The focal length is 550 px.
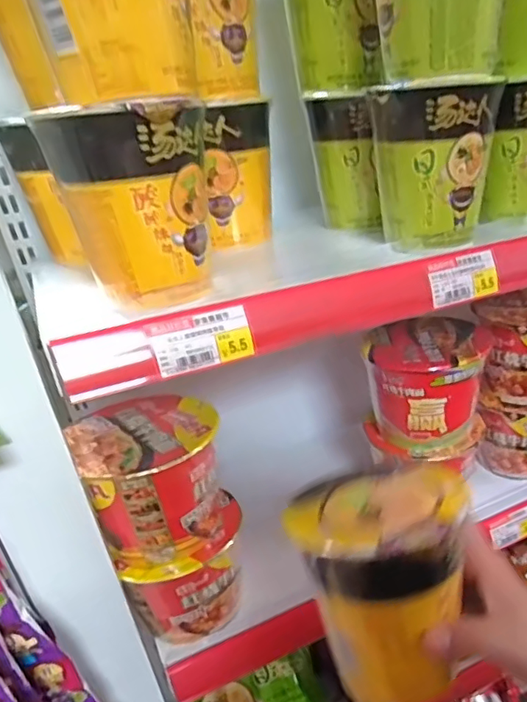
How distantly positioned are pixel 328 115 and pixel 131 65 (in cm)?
24.1

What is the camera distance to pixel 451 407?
0.53 m

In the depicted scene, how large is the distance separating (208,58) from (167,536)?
37.6 cm

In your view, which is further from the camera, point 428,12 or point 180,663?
point 180,663

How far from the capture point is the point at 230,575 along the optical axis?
19.30 inches

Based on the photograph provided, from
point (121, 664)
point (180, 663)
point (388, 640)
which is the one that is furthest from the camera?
point (180, 663)

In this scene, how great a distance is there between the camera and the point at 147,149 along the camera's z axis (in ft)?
1.14

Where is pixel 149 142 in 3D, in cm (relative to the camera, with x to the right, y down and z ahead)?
(-6.3, -11.6, 34.6)

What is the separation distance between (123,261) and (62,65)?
0.10 metres

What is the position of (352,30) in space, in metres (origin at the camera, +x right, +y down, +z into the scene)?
(0.076, -0.257, 0.488)

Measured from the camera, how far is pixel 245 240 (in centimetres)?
53.8

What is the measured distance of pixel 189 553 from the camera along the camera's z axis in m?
0.47

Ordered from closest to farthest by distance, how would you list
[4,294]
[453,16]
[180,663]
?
1. [4,294]
2. [453,16]
3. [180,663]

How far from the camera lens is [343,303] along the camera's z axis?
1.528 feet

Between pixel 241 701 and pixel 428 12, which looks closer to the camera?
pixel 428 12

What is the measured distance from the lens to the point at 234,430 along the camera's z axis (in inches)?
31.95

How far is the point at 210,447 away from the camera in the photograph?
467 millimetres

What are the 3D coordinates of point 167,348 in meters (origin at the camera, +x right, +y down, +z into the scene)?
(-0.062, 0.001, 0.376)

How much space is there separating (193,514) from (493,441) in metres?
0.39

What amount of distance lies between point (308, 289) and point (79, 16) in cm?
22.9

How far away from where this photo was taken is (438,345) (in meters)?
0.55

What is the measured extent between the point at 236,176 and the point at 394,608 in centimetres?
37.6
